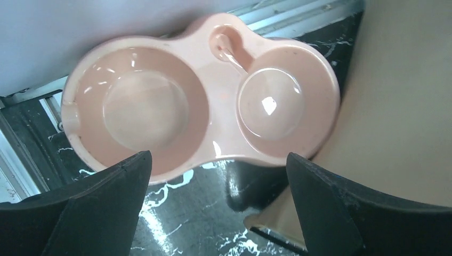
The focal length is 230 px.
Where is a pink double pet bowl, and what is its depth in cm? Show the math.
Pixel: (202, 106)
Endpoints: (61, 116), (336, 78)
Apparent size = √((336 − 61)² + (116 − 78)²) = 278 px
Actual size ≈ 28.7 cm
Distance = focal length × actual size ÷ apparent size = 230 × 28.7 ÷ 278 = 23.7 cm
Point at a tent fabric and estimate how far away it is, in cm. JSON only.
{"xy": [405, 106], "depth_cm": 21.7}
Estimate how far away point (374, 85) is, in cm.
24.5
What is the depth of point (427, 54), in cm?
22.2
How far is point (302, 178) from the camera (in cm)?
12.2
